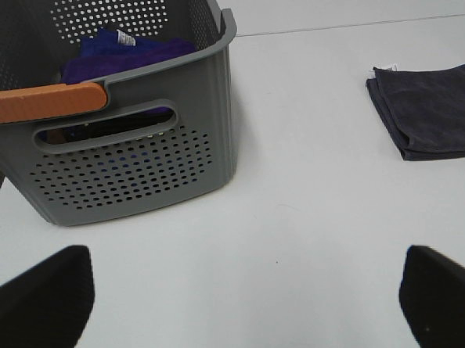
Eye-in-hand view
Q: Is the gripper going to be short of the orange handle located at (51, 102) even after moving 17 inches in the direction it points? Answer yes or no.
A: No
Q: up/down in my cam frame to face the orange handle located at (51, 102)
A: up
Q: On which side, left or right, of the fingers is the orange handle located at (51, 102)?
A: left
